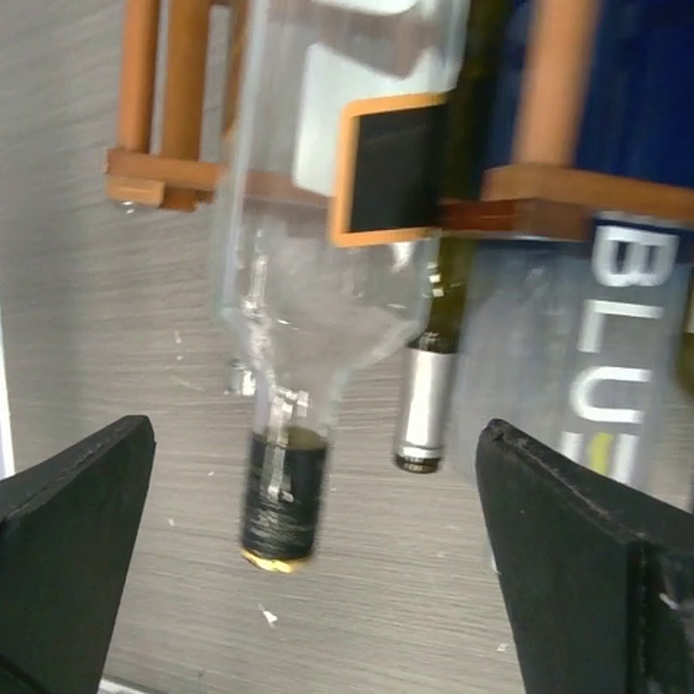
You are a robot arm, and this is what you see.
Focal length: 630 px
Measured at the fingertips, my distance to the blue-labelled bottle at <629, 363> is 0.135 metres.
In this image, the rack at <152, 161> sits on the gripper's left.
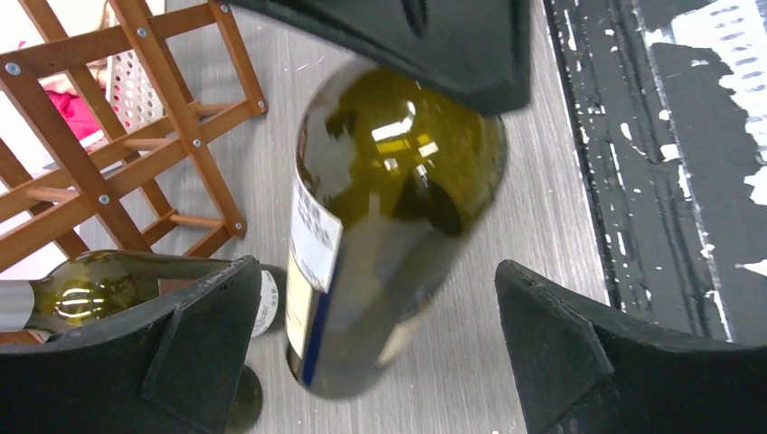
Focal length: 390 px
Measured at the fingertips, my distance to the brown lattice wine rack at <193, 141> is 0.320 metres.
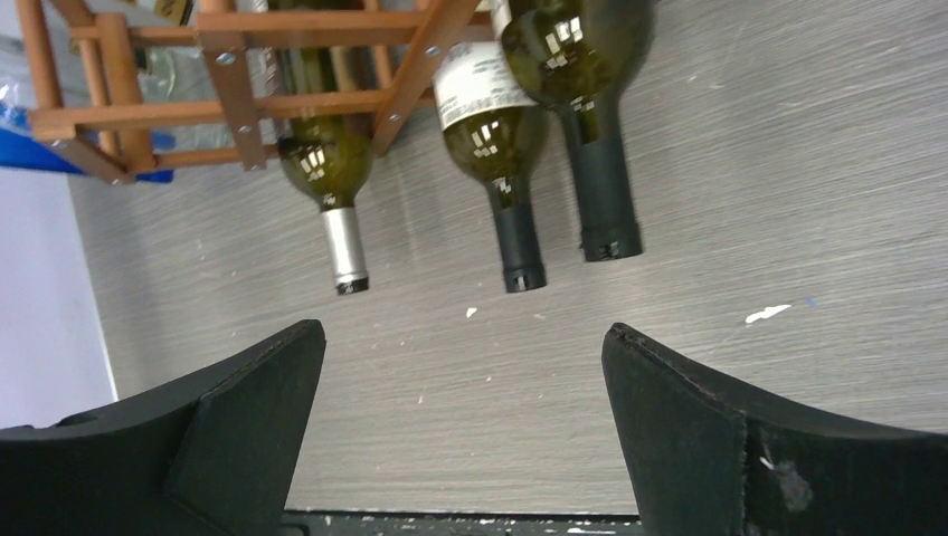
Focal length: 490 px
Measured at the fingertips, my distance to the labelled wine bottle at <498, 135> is 0.187 metres.
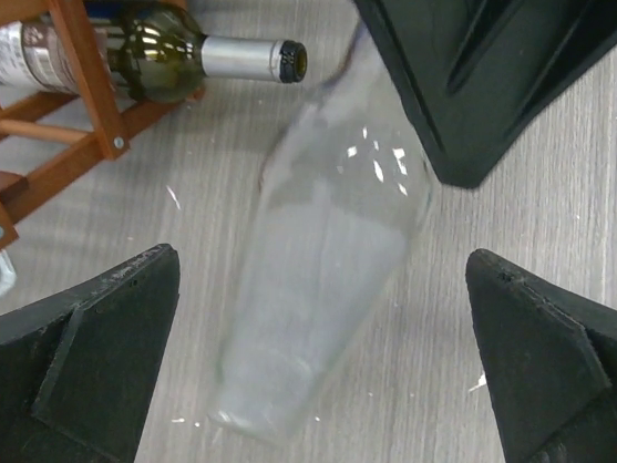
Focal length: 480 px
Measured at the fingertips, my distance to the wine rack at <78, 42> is 0.249 metres.
